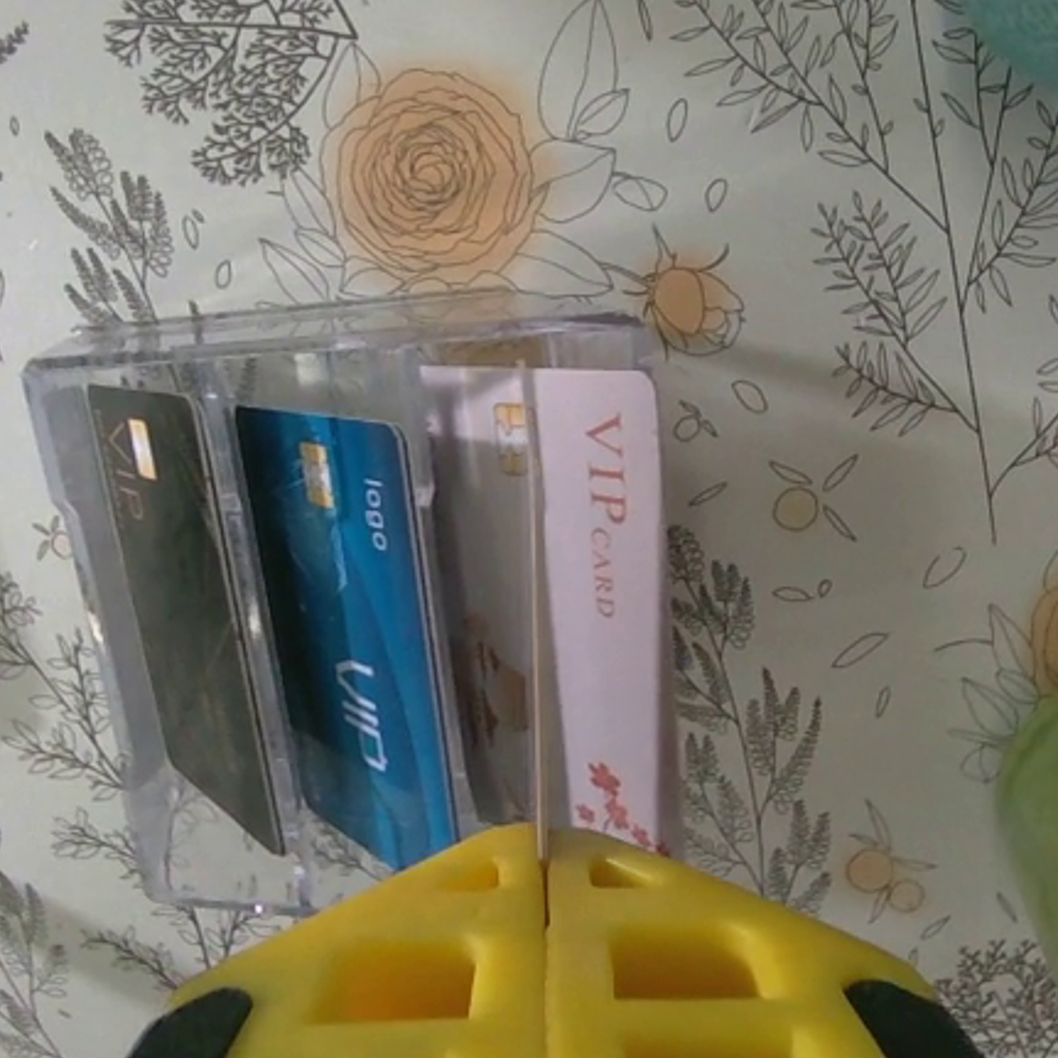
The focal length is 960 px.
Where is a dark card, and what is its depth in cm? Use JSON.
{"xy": [185, 605], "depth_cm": 17.6}
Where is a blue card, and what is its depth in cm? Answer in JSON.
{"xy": [354, 629], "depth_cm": 16.5}
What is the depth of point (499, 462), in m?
0.148
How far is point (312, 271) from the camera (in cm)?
19.1
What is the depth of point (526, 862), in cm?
8.1
